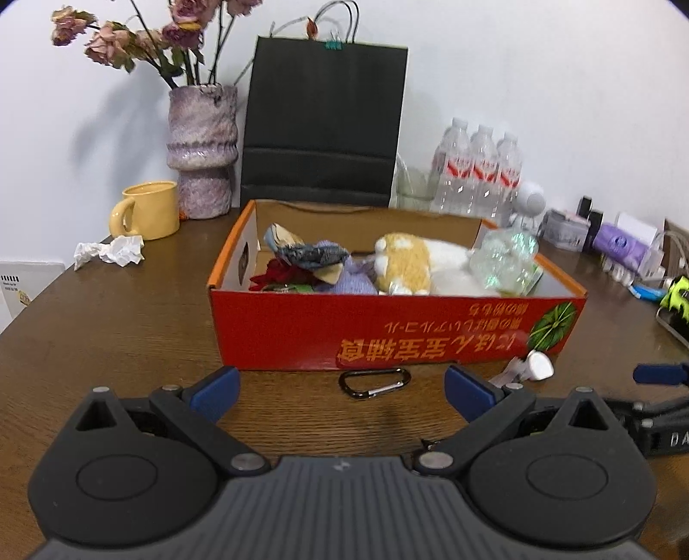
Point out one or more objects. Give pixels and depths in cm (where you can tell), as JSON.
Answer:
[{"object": "black carabiner", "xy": [373, 382], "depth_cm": 23.5}, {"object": "crushed clear bottle", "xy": [508, 259]}, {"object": "black paper bag", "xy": [323, 121], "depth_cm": 47.2}, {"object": "yellow mug", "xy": [149, 210], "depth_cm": 41.2}, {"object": "white earbud case", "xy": [541, 366], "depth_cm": 24.4}, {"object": "red cardboard box", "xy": [302, 328], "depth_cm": 21.3}]

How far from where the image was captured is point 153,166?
1.871ft

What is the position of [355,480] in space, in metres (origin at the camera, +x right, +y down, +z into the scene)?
(0.002, 0.037, 0.054)

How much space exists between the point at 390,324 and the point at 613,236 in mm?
654

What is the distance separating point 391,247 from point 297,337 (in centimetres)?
16.7

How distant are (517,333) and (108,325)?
379 mm

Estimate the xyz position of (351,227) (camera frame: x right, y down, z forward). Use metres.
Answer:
(0.011, -0.081, 0.420)

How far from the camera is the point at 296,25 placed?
447 mm

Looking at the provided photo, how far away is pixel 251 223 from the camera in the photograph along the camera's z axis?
1.183 ft

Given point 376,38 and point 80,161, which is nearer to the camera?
point 376,38

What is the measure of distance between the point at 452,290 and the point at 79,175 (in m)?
0.828

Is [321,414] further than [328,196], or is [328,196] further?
[328,196]

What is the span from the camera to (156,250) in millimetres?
404

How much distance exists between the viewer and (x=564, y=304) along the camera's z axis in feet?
0.789

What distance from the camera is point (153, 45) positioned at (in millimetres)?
347

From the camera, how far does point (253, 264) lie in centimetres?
36.6

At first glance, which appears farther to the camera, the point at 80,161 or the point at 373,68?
the point at 80,161

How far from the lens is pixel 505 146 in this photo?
58.1 centimetres
